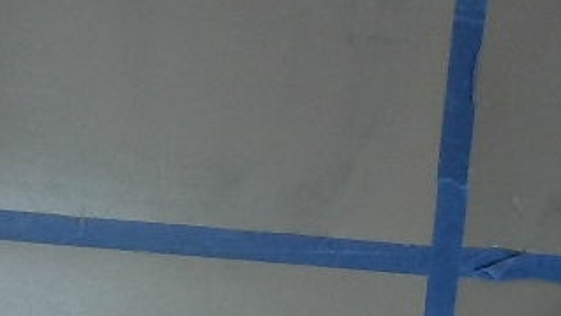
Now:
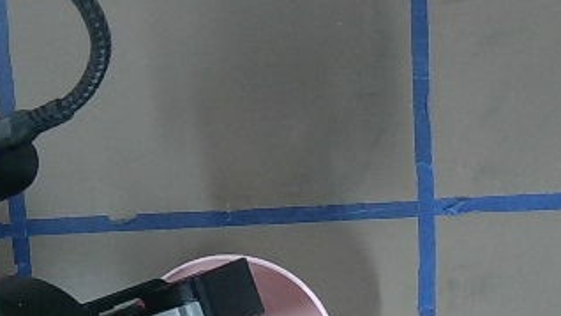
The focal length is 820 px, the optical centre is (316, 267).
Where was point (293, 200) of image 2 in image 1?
[205, 215]
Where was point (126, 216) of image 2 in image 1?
out of view
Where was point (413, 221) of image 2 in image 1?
[418, 282]
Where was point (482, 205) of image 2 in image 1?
[546, 270]
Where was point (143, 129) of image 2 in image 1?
out of view
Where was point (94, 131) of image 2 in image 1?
out of view
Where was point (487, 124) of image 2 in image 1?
out of view
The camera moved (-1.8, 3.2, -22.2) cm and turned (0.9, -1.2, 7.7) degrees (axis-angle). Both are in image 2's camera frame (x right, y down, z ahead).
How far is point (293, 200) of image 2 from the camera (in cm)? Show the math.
In image 1: (205, 215)
Lens distortion: small
With the camera's turn undone = (205, 215) rotated by (-0.9, 1.2, -7.7) degrees = (217, 242)
Shift in x = 217 - 293 = -76 px
Pixels from centre = 217 - 316 = -99 px
Depth = (focal length * move right - pixels from centre * move ahead) / shift = (820 * (-1.8) - (-99) * (-22.2)) / (-76) = (-1476 - 2197.8) / (-76) = -3673.8 / (-76) = 48.3 cm
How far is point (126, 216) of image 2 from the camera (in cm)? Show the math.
In image 1: out of view, so can't triangulate
Depth ≈ 48.5 cm
